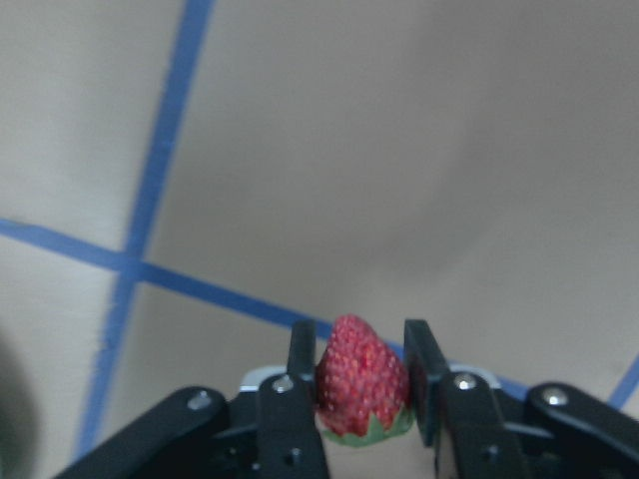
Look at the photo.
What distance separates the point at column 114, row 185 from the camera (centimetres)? roughly 19.2 centimetres
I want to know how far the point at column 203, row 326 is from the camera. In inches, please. roughly 8.4 inches
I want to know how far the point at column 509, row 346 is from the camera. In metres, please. roughly 0.222 metres
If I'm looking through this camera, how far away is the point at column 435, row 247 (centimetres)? roughly 20.4 centimetres
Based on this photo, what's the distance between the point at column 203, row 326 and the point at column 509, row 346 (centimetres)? roughly 14.4 centimetres
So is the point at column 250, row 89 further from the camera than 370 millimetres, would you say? no
